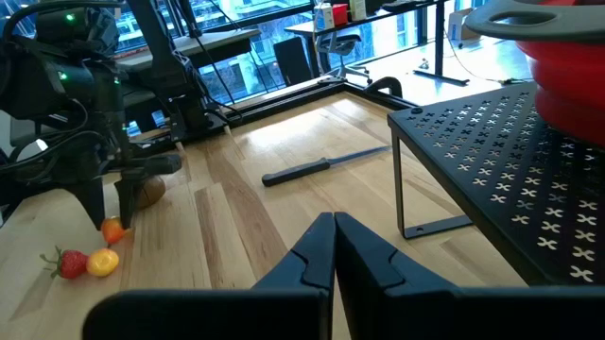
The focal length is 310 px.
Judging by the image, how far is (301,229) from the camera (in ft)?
1.208

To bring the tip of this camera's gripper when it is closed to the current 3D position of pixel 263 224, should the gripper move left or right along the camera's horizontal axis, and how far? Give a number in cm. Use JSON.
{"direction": "left", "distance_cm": 6.8}

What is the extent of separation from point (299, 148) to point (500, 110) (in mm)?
364

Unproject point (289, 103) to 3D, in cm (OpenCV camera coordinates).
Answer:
(-4.6, -16.3, 74.9)

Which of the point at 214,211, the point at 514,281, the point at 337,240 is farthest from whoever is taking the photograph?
the point at 214,211

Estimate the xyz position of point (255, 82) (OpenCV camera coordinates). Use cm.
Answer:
(-61.8, -102.3, 357.6)

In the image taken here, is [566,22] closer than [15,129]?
Yes

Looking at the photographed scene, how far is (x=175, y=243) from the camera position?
390 mm

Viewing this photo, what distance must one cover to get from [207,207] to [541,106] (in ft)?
1.318

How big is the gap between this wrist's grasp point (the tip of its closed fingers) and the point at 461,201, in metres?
0.089

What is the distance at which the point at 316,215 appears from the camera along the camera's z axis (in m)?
0.385

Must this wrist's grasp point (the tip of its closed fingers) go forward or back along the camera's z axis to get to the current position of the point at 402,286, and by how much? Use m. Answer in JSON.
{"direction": "back", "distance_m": 0.052}

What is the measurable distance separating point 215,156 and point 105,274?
0.951 ft

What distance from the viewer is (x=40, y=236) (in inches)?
18.33

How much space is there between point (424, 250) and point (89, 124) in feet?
1.307

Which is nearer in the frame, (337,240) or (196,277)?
(337,240)

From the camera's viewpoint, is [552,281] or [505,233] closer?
[552,281]

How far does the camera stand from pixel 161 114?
940 mm

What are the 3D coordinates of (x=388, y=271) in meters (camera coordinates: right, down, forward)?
(0.017, 0.021, 0.064)

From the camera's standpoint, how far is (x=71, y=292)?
349mm

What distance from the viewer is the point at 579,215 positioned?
0.428ft

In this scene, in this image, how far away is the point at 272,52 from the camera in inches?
134.58

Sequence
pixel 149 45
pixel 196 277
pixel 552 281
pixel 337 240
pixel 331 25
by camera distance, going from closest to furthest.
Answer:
pixel 337 240 < pixel 552 281 < pixel 196 277 < pixel 149 45 < pixel 331 25

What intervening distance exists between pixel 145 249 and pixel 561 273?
16.45 inches

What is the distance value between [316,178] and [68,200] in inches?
18.18

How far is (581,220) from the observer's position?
12.9cm

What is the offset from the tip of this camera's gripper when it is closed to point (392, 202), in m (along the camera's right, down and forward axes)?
(0.093, 0.022, 0.269)
